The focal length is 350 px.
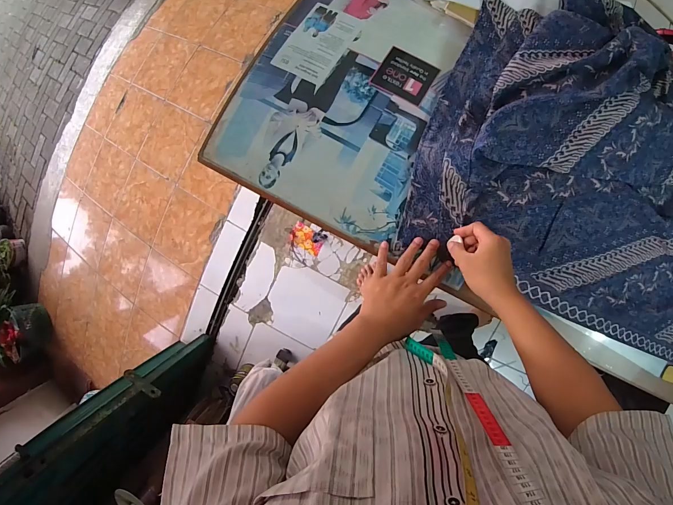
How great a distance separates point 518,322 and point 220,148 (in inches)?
21.00

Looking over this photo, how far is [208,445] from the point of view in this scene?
0.305 metres

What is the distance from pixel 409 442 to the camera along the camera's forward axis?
24.3 centimetres

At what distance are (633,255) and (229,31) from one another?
5.874ft

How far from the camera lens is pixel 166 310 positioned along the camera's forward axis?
1.539m

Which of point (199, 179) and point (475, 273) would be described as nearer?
point (475, 273)

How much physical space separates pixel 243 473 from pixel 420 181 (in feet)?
1.494

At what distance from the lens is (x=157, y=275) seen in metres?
1.517

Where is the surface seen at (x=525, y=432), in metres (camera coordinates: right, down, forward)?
(0.164, 0.166, 0.251)

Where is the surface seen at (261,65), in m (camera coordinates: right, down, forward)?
(-0.145, -0.320, 0.538)

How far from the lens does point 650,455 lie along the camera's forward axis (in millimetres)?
191

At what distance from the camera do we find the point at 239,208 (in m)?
1.427

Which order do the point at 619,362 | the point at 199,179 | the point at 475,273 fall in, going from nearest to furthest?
the point at 475,273 < the point at 619,362 < the point at 199,179

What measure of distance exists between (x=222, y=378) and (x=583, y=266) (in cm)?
149.2

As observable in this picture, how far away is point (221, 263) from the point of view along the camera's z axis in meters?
1.451

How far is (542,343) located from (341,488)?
30.3 centimetres

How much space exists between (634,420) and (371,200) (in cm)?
47.9

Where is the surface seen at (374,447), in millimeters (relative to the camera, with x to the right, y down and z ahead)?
(23, 150, 237)

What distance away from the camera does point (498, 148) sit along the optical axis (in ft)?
1.533

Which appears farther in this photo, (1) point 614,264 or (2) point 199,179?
(2) point 199,179

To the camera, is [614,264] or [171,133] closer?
[614,264]

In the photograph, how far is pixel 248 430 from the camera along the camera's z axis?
1.077 ft

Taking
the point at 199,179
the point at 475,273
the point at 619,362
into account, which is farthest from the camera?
the point at 199,179
